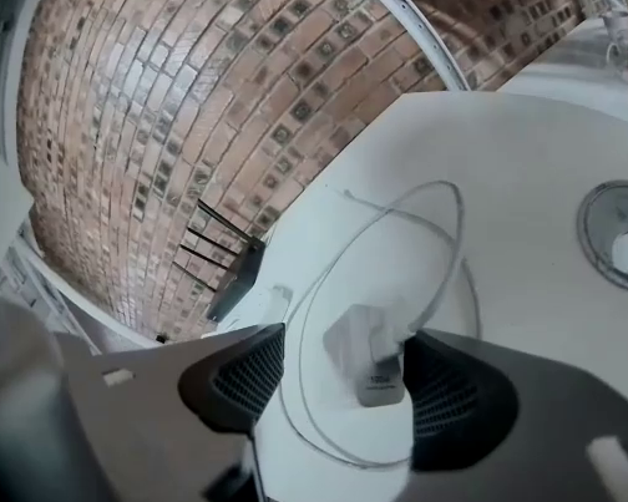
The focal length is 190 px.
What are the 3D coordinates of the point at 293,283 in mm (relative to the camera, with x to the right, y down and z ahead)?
(-31, 48, 282)

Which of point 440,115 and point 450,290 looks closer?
point 450,290

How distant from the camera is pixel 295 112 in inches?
15.76

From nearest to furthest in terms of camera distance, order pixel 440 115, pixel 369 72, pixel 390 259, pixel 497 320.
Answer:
pixel 497 320 → pixel 390 259 → pixel 440 115 → pixel 369 72

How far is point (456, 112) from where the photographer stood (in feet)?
0.53

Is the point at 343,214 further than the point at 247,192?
No

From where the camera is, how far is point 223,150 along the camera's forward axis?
1.533ft

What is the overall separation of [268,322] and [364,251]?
0.19 m

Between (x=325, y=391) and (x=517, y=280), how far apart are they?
15.7cm

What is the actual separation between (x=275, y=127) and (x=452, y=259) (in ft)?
1.62

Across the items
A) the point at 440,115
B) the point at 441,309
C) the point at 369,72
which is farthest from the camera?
the point at 369,72

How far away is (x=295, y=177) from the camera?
51.5 cm

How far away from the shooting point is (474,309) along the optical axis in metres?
0.08

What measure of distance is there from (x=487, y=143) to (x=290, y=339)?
0.29m

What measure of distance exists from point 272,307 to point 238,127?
0.45m

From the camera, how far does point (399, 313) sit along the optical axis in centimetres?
12.1

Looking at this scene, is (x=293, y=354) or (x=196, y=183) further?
(x=196, y=183)

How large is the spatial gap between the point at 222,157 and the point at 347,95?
1.223ft

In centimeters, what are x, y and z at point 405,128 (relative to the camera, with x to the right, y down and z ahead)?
(14.4, -20.0, 24.6)

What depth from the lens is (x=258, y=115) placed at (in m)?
0.41

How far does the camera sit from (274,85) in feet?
1.17

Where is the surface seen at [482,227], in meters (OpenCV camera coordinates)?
(0.111, -0.014, 0.094)

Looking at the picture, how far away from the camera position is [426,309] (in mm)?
105
